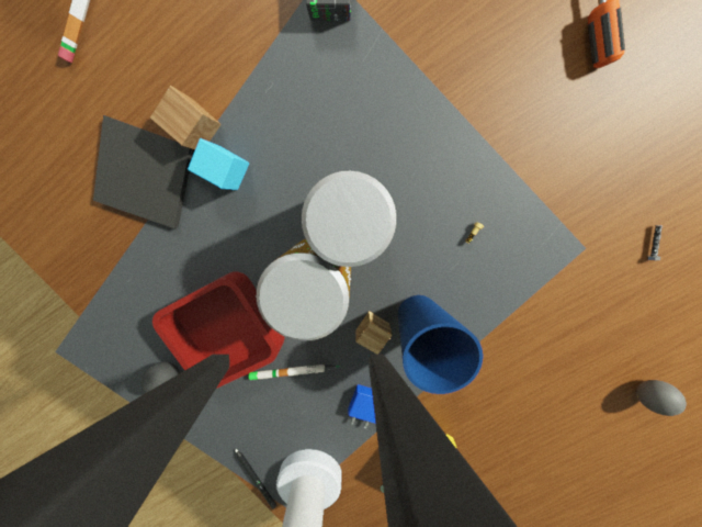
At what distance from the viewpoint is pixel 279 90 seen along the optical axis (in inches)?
10.70

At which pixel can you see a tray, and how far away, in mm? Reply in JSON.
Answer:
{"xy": [219, 327], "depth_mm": 332}

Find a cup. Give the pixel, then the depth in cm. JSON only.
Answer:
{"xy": [438, 348], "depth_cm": 28.9}

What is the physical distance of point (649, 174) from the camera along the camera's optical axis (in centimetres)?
28.5

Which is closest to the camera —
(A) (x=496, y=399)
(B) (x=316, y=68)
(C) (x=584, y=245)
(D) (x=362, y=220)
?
(D) (x=362, y=220)

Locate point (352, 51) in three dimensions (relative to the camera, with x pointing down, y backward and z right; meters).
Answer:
(-0.211, -0.262, 0.002)

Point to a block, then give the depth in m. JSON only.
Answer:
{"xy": [373, 333], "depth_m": 0.300}

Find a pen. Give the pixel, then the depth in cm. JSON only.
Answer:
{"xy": [291, 371], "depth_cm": 33.9}

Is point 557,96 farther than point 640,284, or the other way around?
point 640,284

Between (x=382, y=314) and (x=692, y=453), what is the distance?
484 millimetres

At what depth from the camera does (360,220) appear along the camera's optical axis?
0.18 meters

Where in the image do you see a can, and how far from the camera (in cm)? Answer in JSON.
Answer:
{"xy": [303, 294], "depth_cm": 20.6}

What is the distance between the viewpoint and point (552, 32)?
257 mm

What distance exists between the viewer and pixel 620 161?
283 mm

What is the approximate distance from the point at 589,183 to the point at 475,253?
139 mm

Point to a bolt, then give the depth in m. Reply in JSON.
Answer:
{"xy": [474, 232], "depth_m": 0.294}

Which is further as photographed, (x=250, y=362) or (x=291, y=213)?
(x=250, y=362)

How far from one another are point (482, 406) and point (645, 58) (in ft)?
1.38

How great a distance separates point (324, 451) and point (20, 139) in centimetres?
52.4

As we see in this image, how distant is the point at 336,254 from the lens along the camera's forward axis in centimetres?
18.6

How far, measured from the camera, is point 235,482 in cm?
134.9

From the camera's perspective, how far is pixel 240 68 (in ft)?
0.88

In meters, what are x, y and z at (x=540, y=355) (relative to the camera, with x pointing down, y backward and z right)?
(0.117, -0.338, 0.241)
